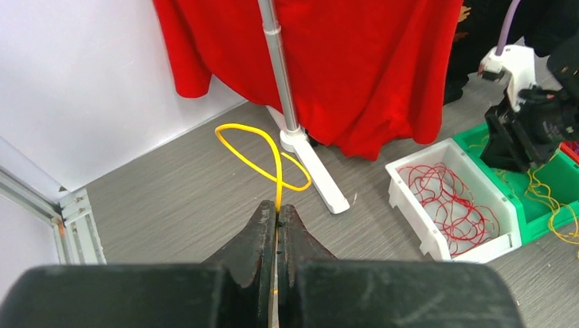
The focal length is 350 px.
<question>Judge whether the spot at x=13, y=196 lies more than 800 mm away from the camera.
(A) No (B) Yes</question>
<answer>A</answer>
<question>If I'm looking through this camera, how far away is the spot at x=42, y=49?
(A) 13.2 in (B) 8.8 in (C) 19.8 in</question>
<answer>C</answer>
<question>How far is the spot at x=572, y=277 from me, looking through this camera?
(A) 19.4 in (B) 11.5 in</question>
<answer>A</answer>
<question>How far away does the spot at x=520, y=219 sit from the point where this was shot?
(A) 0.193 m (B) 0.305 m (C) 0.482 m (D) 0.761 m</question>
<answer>C</answer>
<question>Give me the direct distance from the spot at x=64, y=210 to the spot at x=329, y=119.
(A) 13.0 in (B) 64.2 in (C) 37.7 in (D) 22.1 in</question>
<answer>D</answer>
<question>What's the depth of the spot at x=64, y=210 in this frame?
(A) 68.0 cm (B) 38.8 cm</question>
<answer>A</answer>
